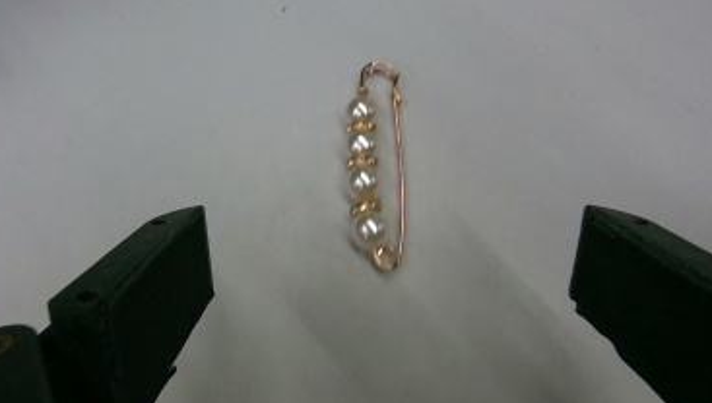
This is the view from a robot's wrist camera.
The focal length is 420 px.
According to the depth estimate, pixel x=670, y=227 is 132 mm from the camera.
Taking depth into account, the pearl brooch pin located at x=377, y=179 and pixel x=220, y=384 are 75 mm apart.
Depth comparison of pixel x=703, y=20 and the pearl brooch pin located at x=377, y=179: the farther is pixel x=703, y=20.
